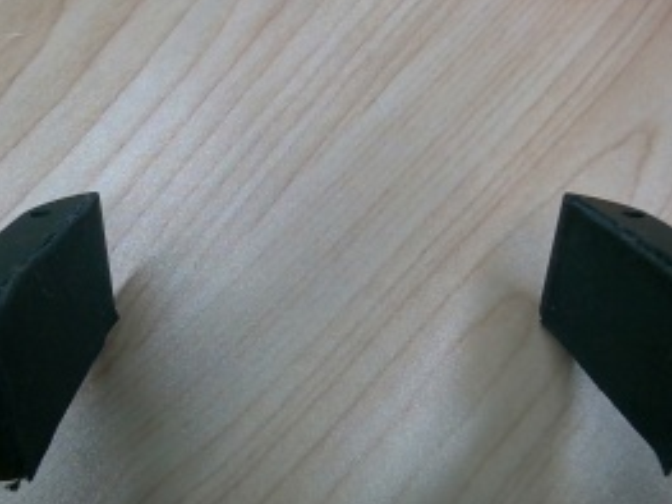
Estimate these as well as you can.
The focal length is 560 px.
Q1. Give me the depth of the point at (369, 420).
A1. 3.7 inches

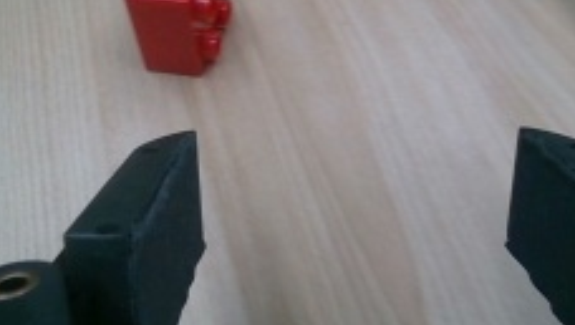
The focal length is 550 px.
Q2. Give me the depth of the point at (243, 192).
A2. 6.2 inches

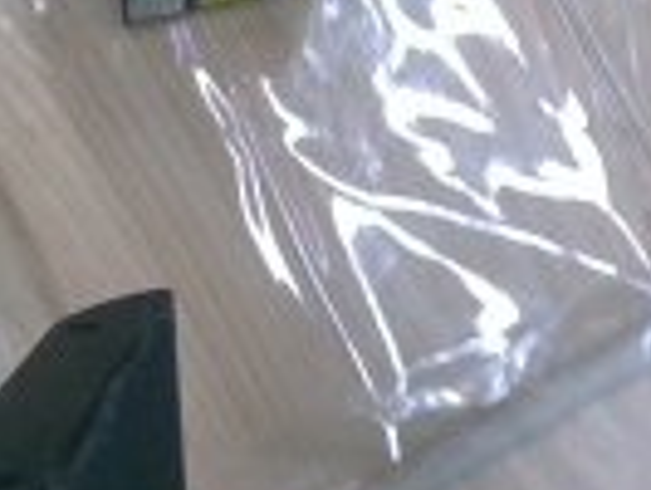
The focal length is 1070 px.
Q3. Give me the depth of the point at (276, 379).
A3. 10.6 inches

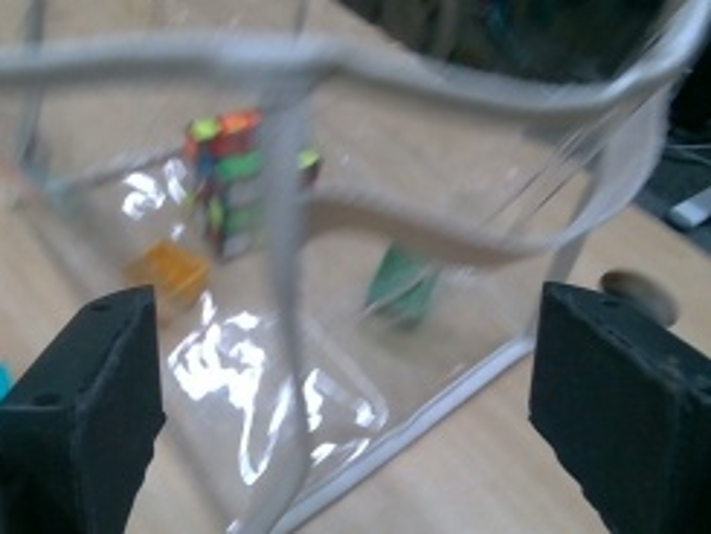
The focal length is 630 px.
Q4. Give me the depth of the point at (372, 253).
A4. 15.2 inches

